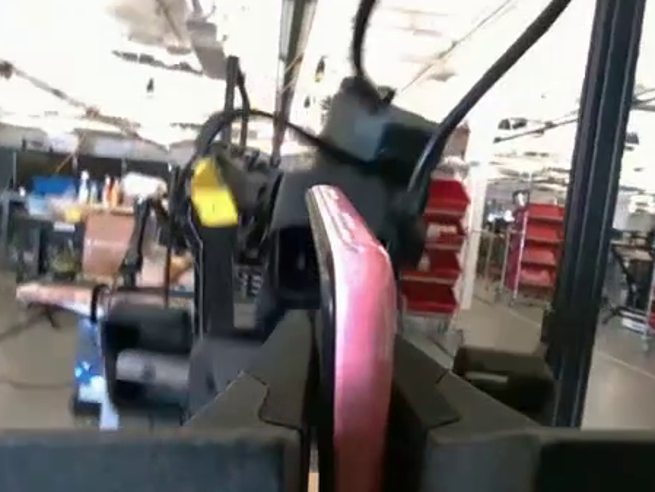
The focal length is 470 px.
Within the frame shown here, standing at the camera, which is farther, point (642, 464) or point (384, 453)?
point (384, 453)

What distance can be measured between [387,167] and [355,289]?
6.84 inches

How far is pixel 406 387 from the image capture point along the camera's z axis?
0.236ft

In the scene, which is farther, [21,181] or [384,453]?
[21,181]

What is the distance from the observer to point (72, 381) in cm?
266.6

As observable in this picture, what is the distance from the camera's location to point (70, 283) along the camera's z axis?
1.956 m

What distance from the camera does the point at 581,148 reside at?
0.521 m

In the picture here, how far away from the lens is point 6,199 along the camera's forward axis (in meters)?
4.278

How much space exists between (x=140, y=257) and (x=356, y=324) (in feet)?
7.233

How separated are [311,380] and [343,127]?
18.4cm

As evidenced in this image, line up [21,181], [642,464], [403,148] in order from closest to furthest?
[642,464] < [403,148] < [21,181]

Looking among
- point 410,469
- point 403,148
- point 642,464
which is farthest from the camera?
point 403,148

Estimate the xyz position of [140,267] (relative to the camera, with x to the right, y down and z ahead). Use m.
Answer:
(-0.843, 0.098, 2.065)

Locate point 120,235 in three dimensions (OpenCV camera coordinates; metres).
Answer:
(-1.007, -0.050, 2.215)

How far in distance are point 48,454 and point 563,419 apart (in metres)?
0.546

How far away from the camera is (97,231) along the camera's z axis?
2.253m

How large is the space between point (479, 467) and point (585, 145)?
1.790 feet

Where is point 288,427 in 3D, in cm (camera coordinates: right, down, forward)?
(-0.5, 2.3, 5.9)

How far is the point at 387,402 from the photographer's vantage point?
0.071 m

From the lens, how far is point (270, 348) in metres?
0.083

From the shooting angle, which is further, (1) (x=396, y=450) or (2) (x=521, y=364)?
(2) (x=521, y=364)

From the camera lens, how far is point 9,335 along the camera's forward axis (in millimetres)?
3267

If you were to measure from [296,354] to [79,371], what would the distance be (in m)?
2.700
